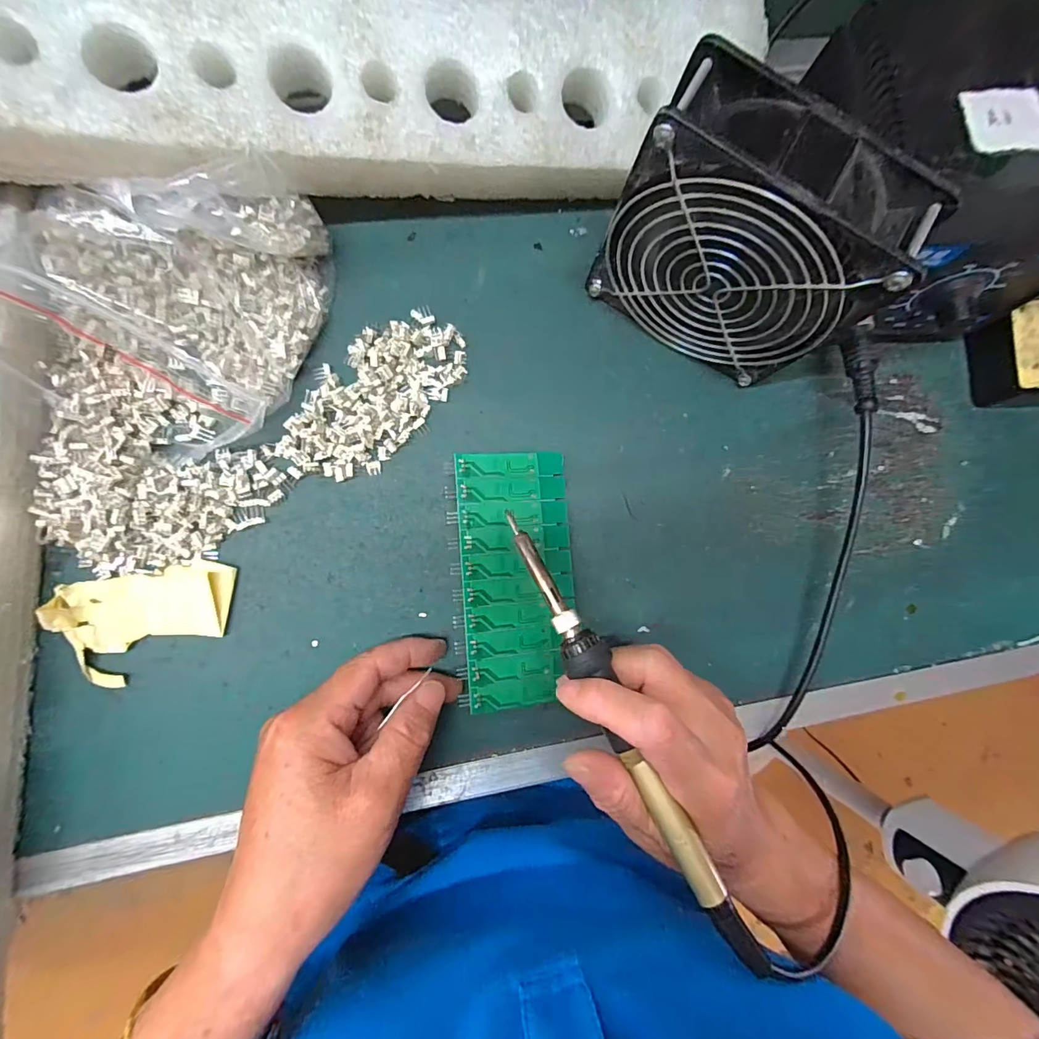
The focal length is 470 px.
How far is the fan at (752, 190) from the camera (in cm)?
23.3
